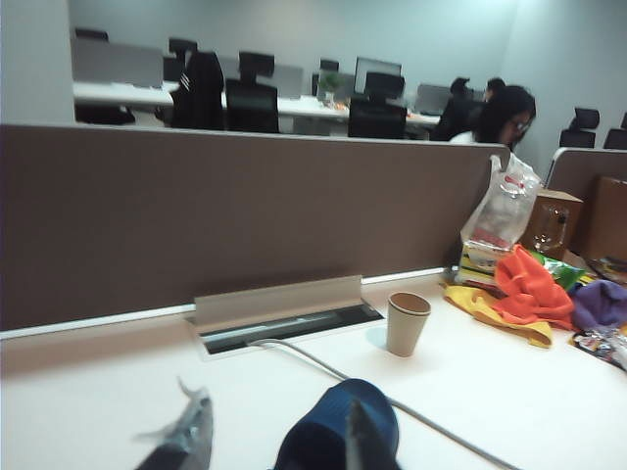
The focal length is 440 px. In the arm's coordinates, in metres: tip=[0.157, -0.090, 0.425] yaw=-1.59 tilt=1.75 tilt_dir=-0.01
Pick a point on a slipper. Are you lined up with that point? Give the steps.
Slipper: pixel (329, 416)
Where the gripper would land if lowered straight down: below the picture
Gap right in the picture ≈ 0.040 m
Gap up in the picture ≈ 0.335 m
Picture right, in the arm's axes = (cos(yaw), sin(yaw)) = (cos(-1.59), sin(-1.59)) = (-0.019, -1.000)
Picture up, in the arm's axes = (-sin(yaw), cos(yaw)) = (1.000, -0.019)
Move = gap right × picture right + gap up × picture up = 0.040 × (-0.019, -1.000) + 0.335 × (1.000, -0.019) = (0.334, -0.046) m
Goal = tip + move = (0.157, -0.090) + (0.334, -0.046) = (0.491, -0.136) m
Distance to move = √(0.334² + (-0.046)²) = 0.337 m
Lined up (within 0.02 m)? 0.337 ≥ 0.02, so no
